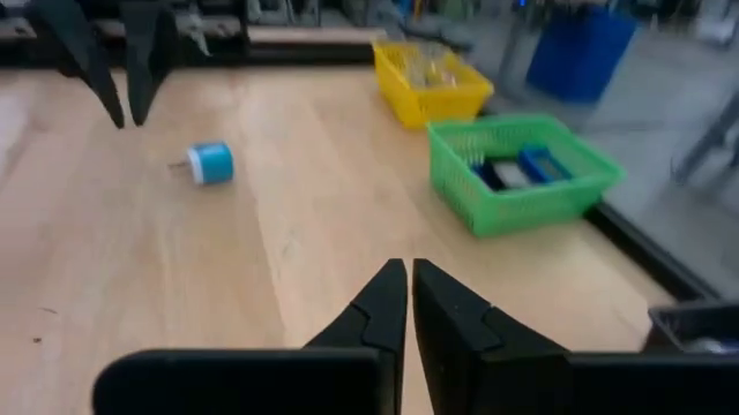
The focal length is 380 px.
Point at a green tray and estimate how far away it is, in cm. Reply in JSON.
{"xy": [497, 212], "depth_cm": 29.9}
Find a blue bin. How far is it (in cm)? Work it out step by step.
Location: (583, 42)
Opposite edges: (543, 32), (614, 68)
Size in the image = √((614 − 543)² + (68 − 32)²) = 80 px
True size ≈ 55.7 cm
Distance = focal length × true size / size in the image = 380 × 55.7 / 80 = 264.6 cm
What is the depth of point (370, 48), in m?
0.62
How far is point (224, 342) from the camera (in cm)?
22.4
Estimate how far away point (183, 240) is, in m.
0.28
